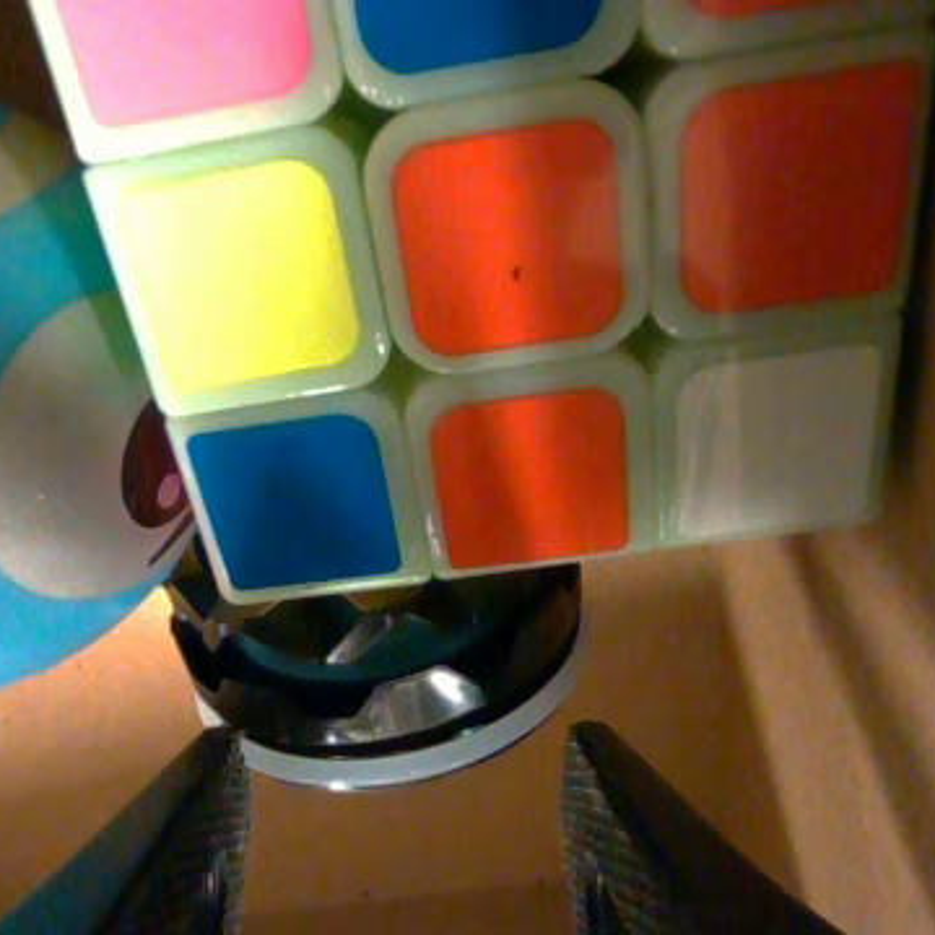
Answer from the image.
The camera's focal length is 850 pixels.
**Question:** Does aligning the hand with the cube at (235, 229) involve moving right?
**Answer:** no

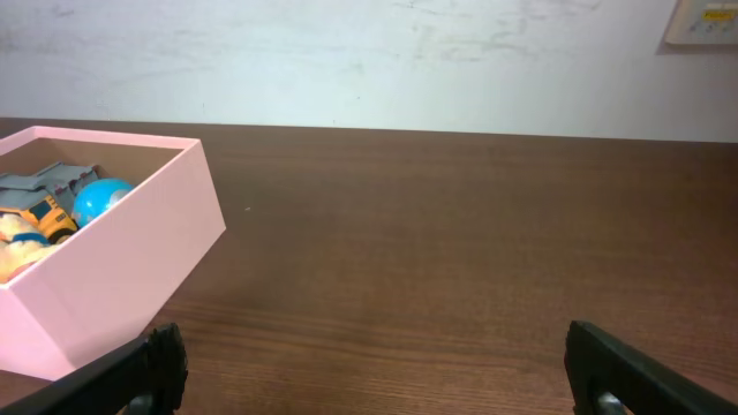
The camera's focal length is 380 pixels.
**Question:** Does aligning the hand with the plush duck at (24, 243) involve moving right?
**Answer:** no

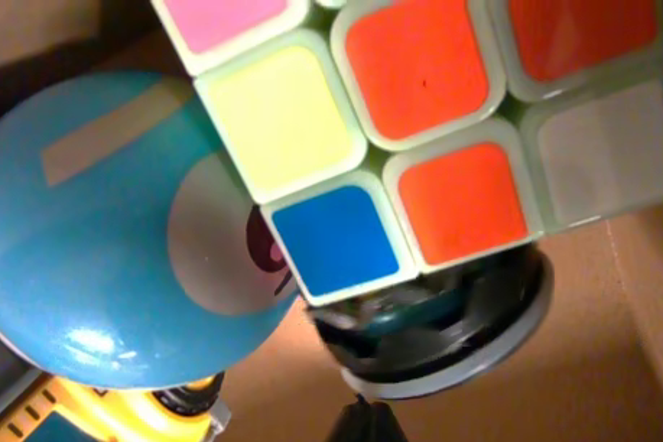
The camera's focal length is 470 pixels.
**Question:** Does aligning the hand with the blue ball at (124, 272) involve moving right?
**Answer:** no

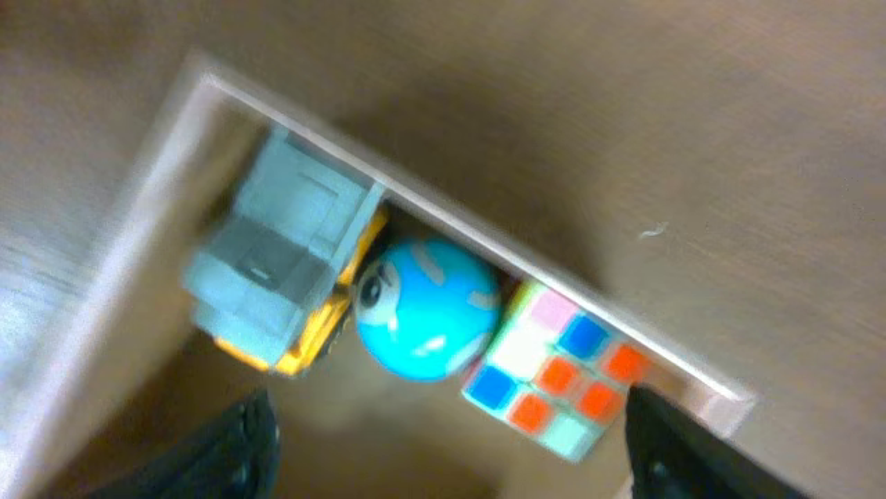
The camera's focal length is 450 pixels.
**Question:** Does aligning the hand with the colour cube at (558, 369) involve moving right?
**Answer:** yes

